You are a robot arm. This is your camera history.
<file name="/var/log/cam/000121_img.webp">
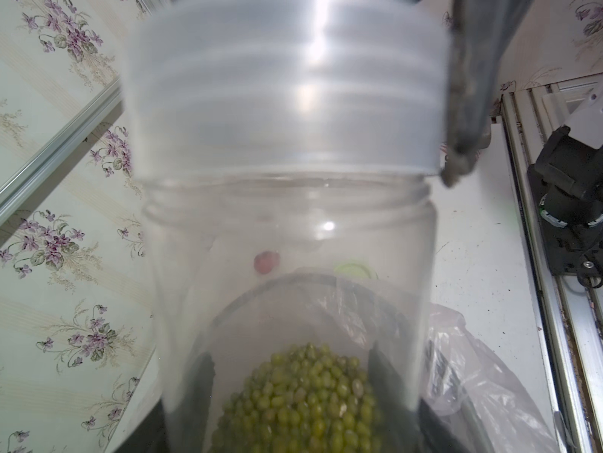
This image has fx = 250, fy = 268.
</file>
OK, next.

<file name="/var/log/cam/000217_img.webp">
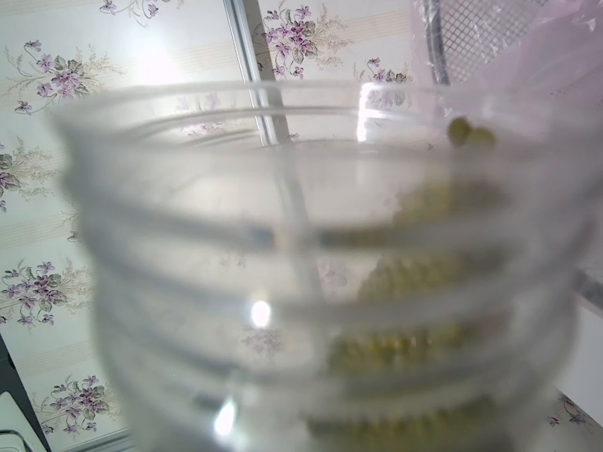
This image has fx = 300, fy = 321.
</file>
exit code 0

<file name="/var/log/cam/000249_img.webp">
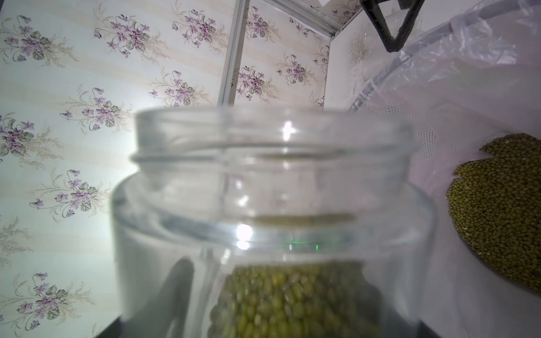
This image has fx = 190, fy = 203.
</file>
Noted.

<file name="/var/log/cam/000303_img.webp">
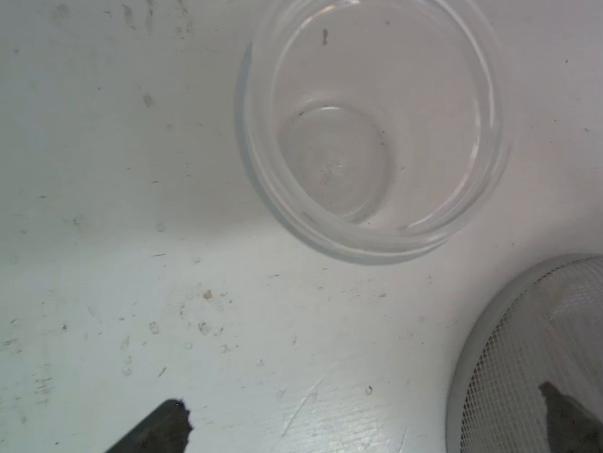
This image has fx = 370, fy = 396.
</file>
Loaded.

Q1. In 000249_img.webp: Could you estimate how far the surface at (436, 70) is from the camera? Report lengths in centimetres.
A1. 15.9

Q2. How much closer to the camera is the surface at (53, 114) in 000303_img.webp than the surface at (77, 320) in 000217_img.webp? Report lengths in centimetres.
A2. 44.7

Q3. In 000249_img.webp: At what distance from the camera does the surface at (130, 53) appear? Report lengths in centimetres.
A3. 55.8

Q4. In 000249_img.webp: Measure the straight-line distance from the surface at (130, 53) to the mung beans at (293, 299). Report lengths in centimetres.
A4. 72.5

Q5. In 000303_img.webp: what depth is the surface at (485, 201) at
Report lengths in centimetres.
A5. 20.3

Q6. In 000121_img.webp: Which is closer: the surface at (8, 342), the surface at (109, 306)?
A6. surface at (8, 342)

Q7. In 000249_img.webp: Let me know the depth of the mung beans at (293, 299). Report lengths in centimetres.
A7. 18.1

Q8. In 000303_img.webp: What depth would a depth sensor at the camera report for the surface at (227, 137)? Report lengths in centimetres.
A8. 19.6

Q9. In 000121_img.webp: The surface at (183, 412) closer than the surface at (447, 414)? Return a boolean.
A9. True

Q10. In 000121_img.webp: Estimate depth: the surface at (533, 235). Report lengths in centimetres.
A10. 41.4

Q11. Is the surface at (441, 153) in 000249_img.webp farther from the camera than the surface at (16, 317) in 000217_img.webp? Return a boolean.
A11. False

